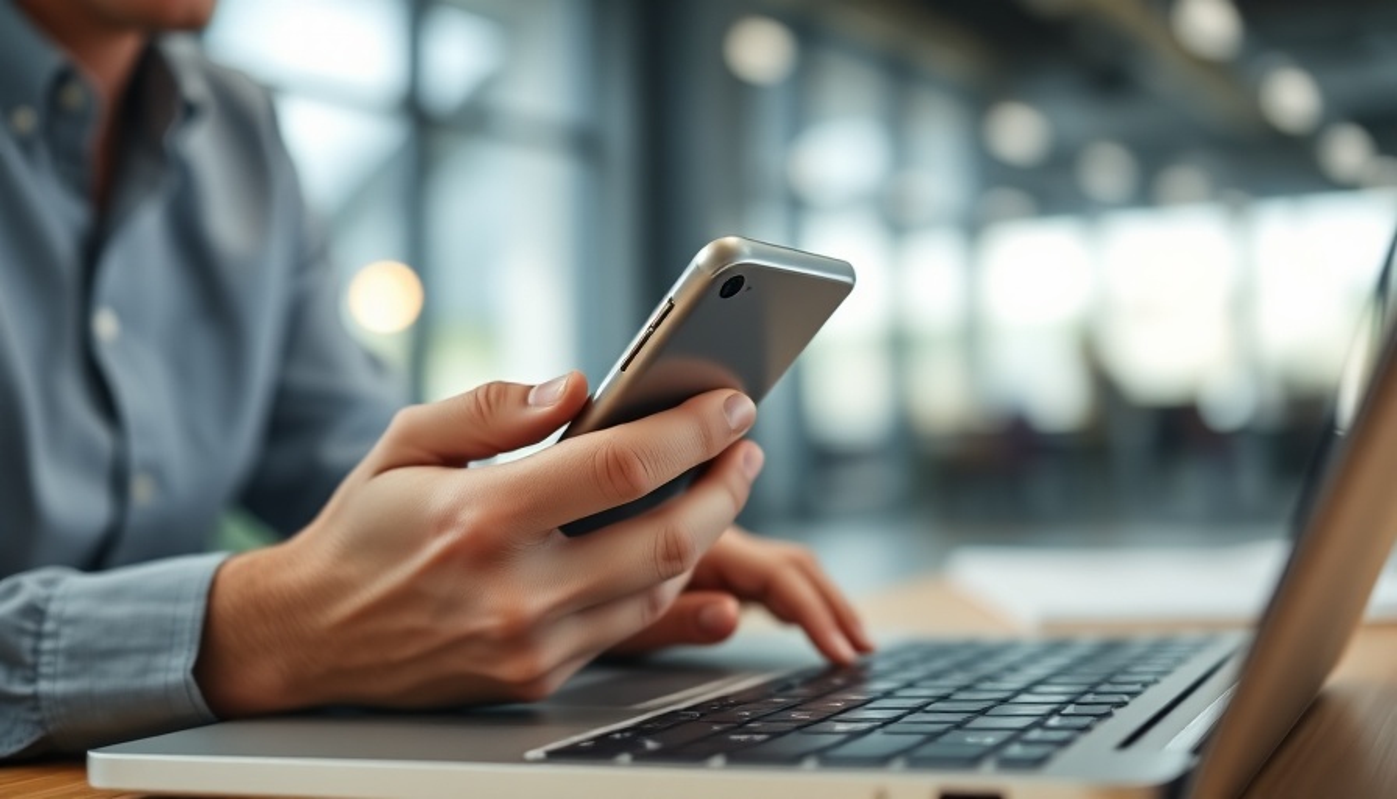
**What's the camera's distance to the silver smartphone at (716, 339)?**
around 69.0 centimetres

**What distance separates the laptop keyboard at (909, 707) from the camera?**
around 68.7 centimetres

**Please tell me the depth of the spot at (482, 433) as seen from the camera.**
around 70.1 centimetres

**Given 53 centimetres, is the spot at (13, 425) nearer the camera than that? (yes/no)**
no

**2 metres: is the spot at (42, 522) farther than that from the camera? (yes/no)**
no

